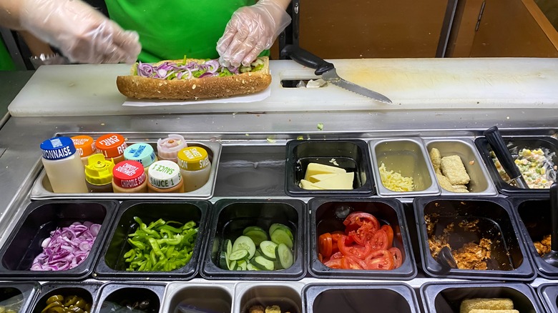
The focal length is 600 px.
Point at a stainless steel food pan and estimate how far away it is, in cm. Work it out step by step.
Pixel: (403, 165)
Edges: (370, 141), (439, 192)
Apparent span = sqrt((439 - 370)^2 + (192 - 141)^2) = 86 px
Real span ≈ 15.4 cm
Distance from the camera = focal length * real span / apparent span = 600 * 15.4 / 86 = 107.4 cm
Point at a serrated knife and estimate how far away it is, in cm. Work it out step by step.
Pixel: (328, 71)
Edges: (282, 48), (390, 103)
Apparent span = sqrt((390 - 282)^2 + (103 - 48)^2) = 121 px
Real span ≈ 24.7 cm
Distance from the camera = focal length * real span / apparent span = 600 * 24.7 / 121 = 122.5 cm
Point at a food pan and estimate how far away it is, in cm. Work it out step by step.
Pixel: (198, 194)
Edges: (31, 196), (215, 172)
Apparent span = sqrt((215 - 31)^2 + (196 - 172)^2) = 186 px
Real span ≈ 30.6 cm
Distance from the camera = focal length * real span / apparent span = 600 * 30.6 / 186 = 98.7 cm
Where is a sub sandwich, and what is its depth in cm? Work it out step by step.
Pixel: (194, 79)
Edges: (116, 82), (270, 76)
Apparent span = sqrt((270 - 116)^2 + (82 - 76)^2) = 154 px
Real span ≈ 29.6 cm
Distance from the camera = focal length * real span / apparent span = 600 * 29.6 / 154 = 115.3 cm
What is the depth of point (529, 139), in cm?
106.7
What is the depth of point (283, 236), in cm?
95.9
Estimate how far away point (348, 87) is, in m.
1.176
